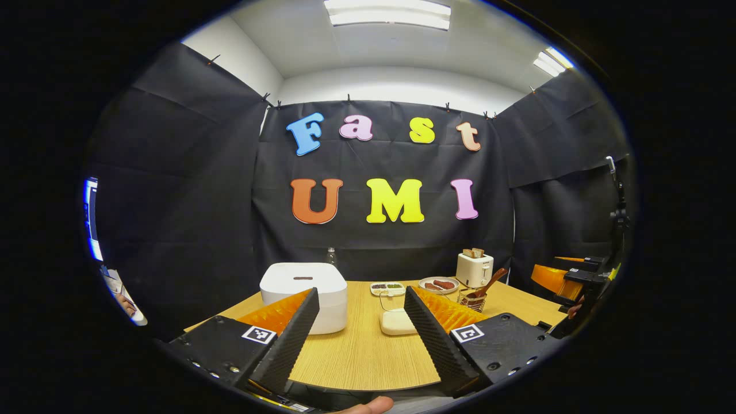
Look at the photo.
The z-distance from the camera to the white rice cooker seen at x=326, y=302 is 37.4 cm.
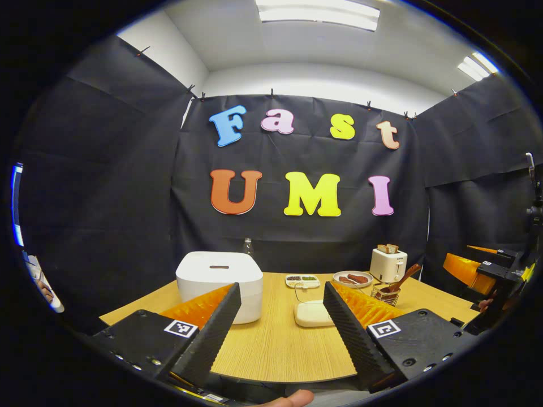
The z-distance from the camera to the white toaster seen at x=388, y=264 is 64.2 cm.
